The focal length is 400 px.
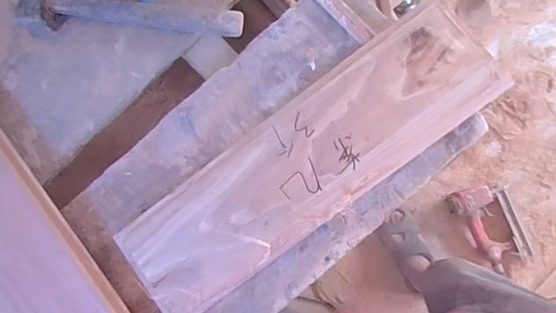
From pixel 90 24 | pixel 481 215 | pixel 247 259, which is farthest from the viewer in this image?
pixel 481 215

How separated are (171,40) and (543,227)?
1.16 metres

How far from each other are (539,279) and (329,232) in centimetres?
94.8

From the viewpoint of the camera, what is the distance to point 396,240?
3.702 ft

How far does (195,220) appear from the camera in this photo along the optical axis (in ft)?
1.73

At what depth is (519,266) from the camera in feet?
3.81

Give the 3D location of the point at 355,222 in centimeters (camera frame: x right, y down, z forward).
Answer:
(10.2, 8.8, 53.1)

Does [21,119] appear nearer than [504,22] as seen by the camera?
Yes

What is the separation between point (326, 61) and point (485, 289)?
1.360ft

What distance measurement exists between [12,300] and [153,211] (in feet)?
0.75

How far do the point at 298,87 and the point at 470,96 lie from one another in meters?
0.22

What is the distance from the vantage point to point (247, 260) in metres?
0.52

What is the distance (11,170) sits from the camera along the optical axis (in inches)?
21.31

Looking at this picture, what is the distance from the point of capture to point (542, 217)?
1.18m

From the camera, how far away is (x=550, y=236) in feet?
3.85

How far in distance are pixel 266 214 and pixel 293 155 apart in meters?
0.09

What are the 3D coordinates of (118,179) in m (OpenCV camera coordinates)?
(-0.232, 0.033, 0.568)

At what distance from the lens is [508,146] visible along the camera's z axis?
1.19 metres

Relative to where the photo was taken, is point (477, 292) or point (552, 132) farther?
point (552, 132)

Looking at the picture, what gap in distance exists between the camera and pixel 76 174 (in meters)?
1.21

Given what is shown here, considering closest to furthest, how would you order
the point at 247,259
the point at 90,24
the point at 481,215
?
the point at 247,259 < the point at 90,24 < the point at 481,215

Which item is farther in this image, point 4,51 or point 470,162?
point 470,162

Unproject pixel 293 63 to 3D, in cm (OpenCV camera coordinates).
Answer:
(2.2, -13.0, 54.9)
